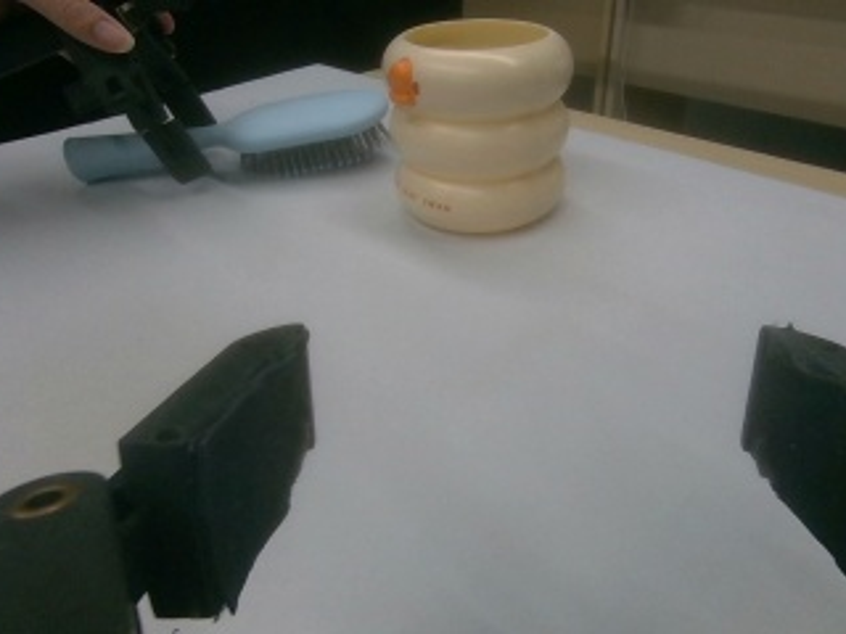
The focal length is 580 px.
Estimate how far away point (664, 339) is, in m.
0.26
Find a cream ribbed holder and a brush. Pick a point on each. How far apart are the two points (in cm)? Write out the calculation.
Cream ribbed holder: pixel (477, 72), depth ≈ 27.7 cm
Brush: pixel (315, 133), depth ≈ 39.9 cm
Gap in the image plane ≈ 11.3 cm
Depth gap = 39.9 - 27.7 = 12.2 cm
Distance = √(gap in the image plane² + depth gap²) = √(11.3² + 12.2²) = 16.6 cm
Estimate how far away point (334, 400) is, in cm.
23.2
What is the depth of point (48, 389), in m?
0.24
